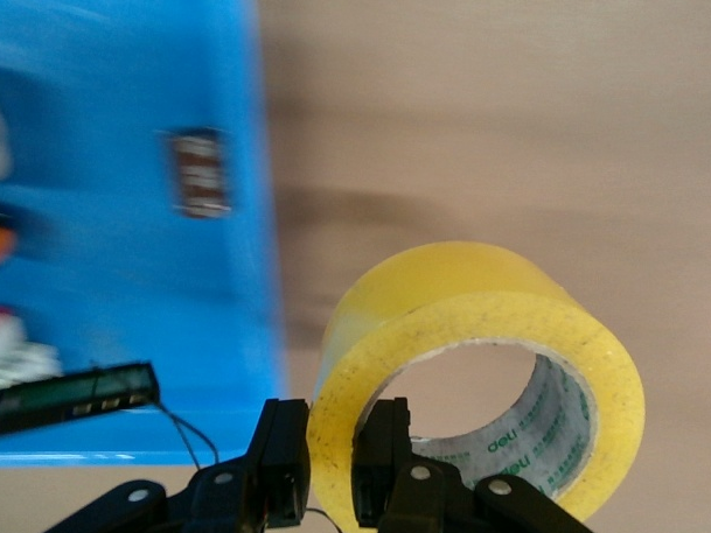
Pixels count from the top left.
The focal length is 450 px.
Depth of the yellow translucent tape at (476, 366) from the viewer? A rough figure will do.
321 millimeters
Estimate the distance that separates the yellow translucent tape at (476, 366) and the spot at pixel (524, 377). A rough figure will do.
38 millimeters
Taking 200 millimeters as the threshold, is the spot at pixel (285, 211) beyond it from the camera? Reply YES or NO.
YES
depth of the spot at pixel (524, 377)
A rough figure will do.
327 millimeters
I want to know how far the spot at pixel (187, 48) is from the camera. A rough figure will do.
222 millimeters
